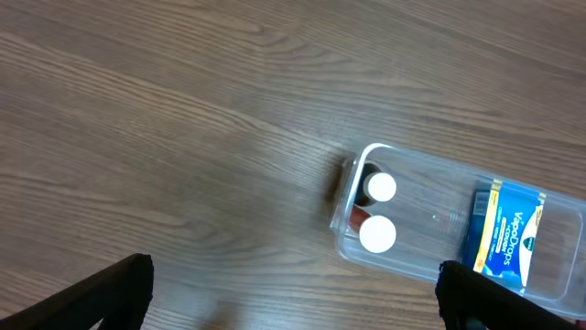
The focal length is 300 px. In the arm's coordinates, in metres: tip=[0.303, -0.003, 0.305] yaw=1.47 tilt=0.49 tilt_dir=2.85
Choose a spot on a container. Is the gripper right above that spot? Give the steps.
Container: at (426, 210)
Spot straight below the gripper: (270, 195)
Error right in the picture ≈ 0.224 m
Error up in the picture ≈ -0.021 m
Picture right, in the arm's axes = (cos(yaw), sin(yaw)) = (cos(1.47), sin(1.47)) = (0.101, 0.995)
Picture up, in the arm's axes = (-sin(yaw), cos(yaw)) = (-0.995, 0.101)
Move = error right · picture right + error up · picture up = 0.224 · (0.101, 0.995) + (-0.021) · (-0.995, 0.101) = (0.044, 0.221) m
New position = tip + move = (0.303, -0.003) + (0.044, 0.221) = (0.347, 0.218) m
Distance to move = √(0.044² + 0.221²) = 0.225 m
Lined up (within 0.02 m)? 0.225 ≥ 0.02, so no
